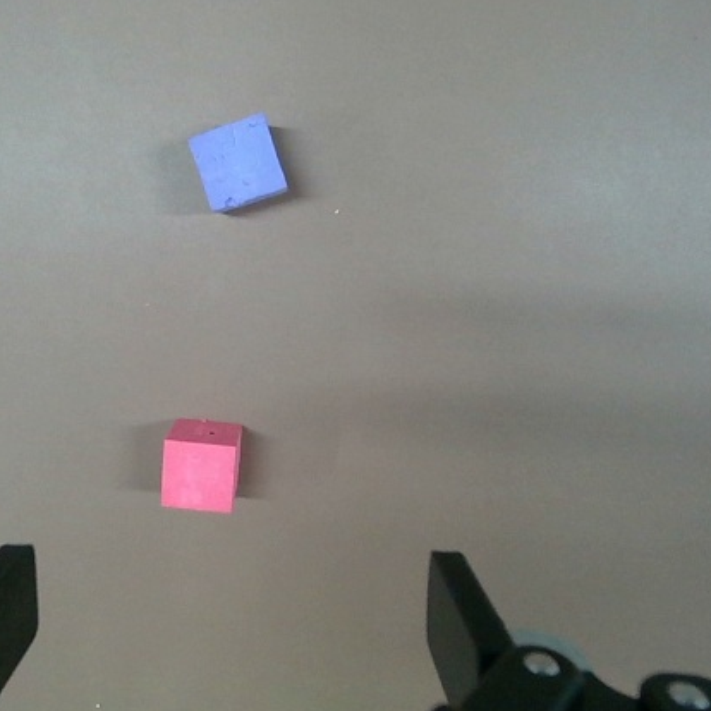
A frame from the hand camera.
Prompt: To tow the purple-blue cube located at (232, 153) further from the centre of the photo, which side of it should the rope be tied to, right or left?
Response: left

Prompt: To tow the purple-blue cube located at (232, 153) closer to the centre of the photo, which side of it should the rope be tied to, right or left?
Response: right

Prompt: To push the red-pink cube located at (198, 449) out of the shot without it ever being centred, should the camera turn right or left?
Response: right

